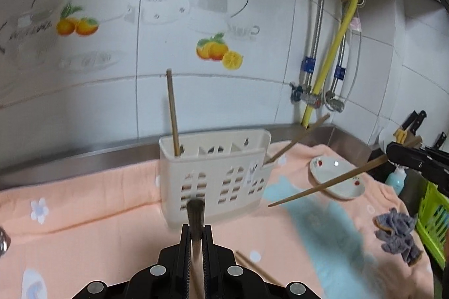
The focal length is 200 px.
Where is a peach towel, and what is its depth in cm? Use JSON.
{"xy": [96, 197], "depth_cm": 31.1}
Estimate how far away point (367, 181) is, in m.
0.434
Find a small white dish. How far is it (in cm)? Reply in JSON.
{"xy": [333, 169], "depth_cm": 51.4}
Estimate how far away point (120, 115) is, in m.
0.305
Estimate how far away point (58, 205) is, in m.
0.287
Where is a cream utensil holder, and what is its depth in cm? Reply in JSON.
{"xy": [218, 178], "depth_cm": 28.5}
